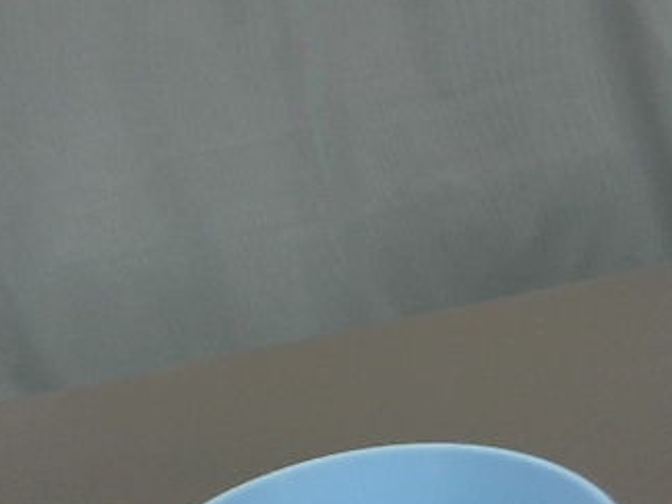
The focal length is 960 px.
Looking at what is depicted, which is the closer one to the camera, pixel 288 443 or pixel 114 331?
pixel 288 443

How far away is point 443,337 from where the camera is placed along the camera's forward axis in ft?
1.636

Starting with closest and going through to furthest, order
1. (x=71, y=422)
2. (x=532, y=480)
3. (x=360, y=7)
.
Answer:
(x=532, y=480) < (x=71, y=422) < (x=360, y=7)

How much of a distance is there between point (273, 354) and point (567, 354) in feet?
0.550

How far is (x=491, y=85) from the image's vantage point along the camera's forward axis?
1.081 m

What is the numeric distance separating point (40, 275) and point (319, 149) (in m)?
0.350

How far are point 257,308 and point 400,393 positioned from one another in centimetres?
69.8

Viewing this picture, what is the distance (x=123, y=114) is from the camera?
1.077 metres

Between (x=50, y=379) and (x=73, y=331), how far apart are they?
64 mm

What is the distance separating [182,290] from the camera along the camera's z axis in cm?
111.5

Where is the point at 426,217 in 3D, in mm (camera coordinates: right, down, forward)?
(105, -40, 1109)

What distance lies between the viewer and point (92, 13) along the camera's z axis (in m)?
1.056

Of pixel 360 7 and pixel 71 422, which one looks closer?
pixel 71 422

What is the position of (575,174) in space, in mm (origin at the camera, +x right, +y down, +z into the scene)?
(275, -89, 1095)

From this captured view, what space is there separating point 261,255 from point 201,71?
0.218m

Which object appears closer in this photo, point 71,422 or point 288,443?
point 288,443

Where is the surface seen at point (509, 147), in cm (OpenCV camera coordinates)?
(19.9, -12.0, 109.4)

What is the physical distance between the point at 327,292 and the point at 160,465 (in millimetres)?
712

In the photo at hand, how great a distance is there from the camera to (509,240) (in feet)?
3.655

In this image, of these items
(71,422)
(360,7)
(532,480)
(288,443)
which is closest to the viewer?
(532,480)

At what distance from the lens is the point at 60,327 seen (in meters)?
1.120

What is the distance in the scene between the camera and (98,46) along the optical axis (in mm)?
1062

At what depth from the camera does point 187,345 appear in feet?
3.703
